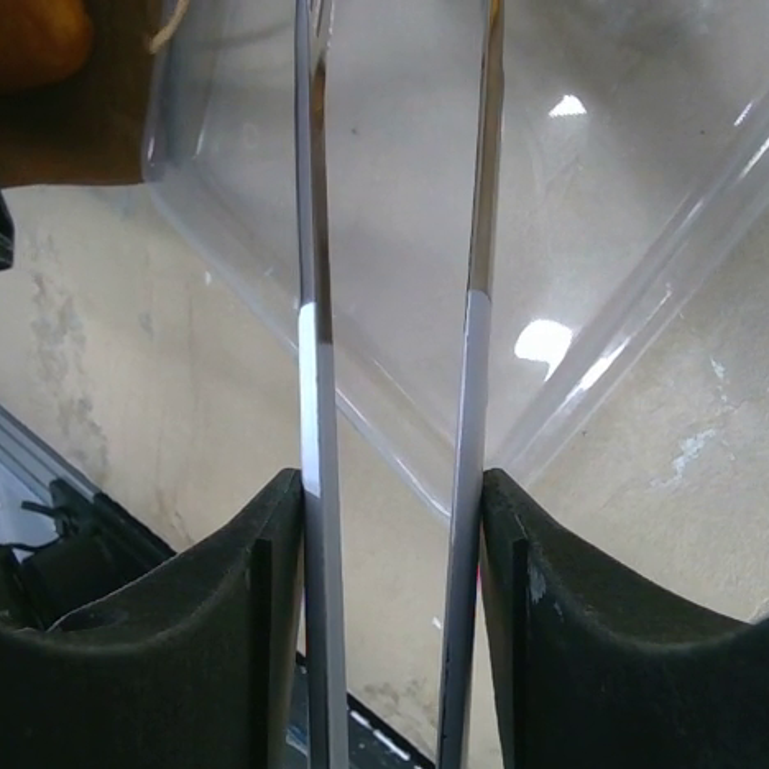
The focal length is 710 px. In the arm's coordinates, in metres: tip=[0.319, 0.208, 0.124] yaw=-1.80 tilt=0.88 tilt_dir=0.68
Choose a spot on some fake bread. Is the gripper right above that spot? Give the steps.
Fake bread: at (4, 33)
Spot straight below the gripper: (641, 353)
Gap right in the image ≈ -0.279 m
Gap up in the image ≈ 0.103 m
Image right, in the arm's axes = (cos(yaw), sin(yaw)) = (cos(-1.80), sin(-1.80)) = (-0.227, -0.974)
Image up, in the arm's axes = (-sin(yaw), cos(yaw)) = (0.974, -0.227)
Move = gap right × image right + gap up × image up = -0.279 × (-0.227, -0.974) + 0.103 × (0.974, -0.227) = (0.164, 0.248) m
Goal = tip + move = (0.319, 0.208) + (0.164, 0.248) = (0.483, 0.456) m
Length of the move = √(0.164² + 0.248²) = 0.297 m
Lined up (within 0.02 m)? 0.297 ≥ 0.02, so no
